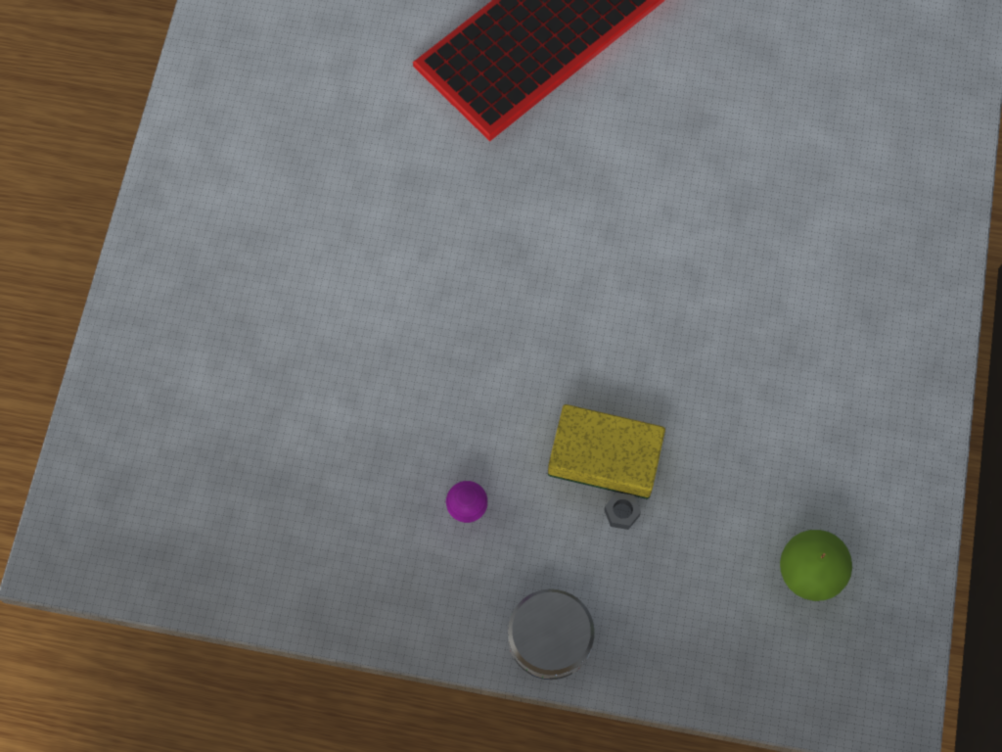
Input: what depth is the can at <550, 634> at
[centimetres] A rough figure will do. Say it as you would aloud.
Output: One hundred sixty centimetres
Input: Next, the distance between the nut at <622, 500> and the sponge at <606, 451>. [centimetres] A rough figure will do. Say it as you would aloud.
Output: Five centimetres
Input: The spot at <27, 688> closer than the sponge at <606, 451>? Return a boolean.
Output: False
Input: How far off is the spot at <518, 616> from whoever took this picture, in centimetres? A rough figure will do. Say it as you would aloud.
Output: One hundred sixty centimetres
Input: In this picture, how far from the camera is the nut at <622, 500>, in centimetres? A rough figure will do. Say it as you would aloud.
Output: One hundred sixty-seven centimetres
